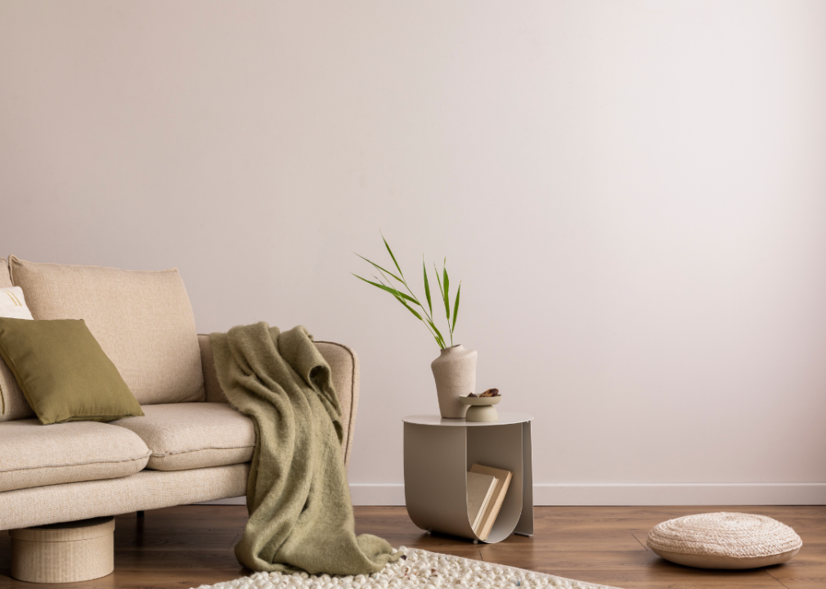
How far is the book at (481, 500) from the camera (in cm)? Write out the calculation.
Opposite edges: (483, 474), (473, 531)
True size ≈ 19.0 cm
Size in the image = √((483 - 473)² + (531 - 474)²) = 58 px
Focal length ≈ 720 px
Depth = focal length · true size / size in the image = 720 · 19.0 / 58 = 235.9 cm
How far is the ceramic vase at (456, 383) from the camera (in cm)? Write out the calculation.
Opposite edges: (455, 345), (451, 418)
True size ≈ 24.7 cm
Size in the image = √((455 - 451)² + (418 - 345)²) = 73 px
Depth = focal length · true size / size in the image = 720 · 24.7 / 73 = 243.6 cm
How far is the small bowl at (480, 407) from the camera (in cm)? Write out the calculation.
Opposite edges: (459, 398), (501, 398)
True size ≈ 13.5 cm
Size in the image = 501 - 459 = 42 px
Depth = focal length · true size / size in the image = 720 · 13.5 / 42 = 231.4 cm
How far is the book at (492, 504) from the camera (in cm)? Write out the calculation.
Opposite edges: (502, 469), (479, 539)
True size ≈ 24.3 cm
Size in the image = √((502 - 479)² + (539 - 469)²) = 74 px
Depth = focal length · true size / size in the image = 720 · 24.3 / 74 = 236.4 cm
